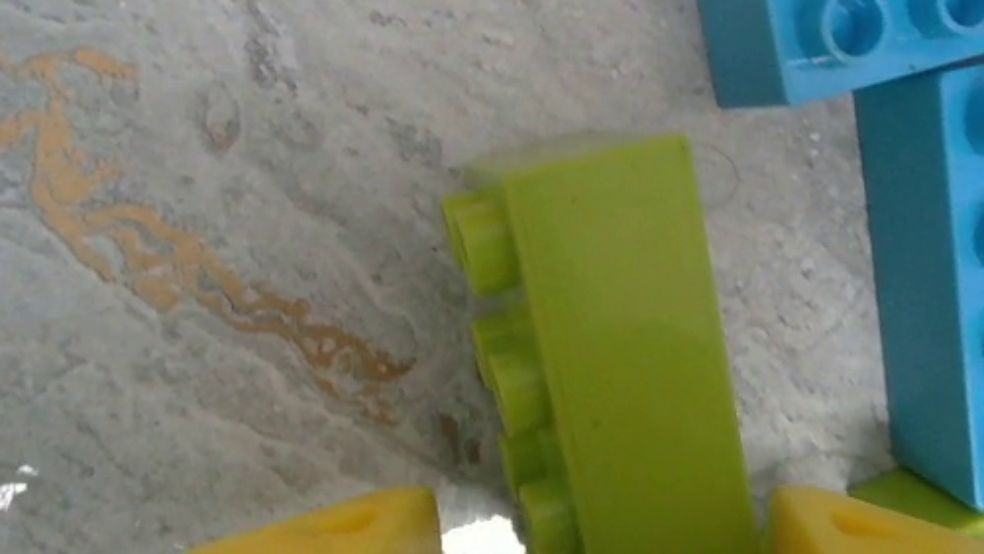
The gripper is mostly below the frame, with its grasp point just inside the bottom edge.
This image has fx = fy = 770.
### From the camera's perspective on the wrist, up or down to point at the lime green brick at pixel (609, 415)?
Shift up, then it points at the lime green brick at pixel (609, 415).

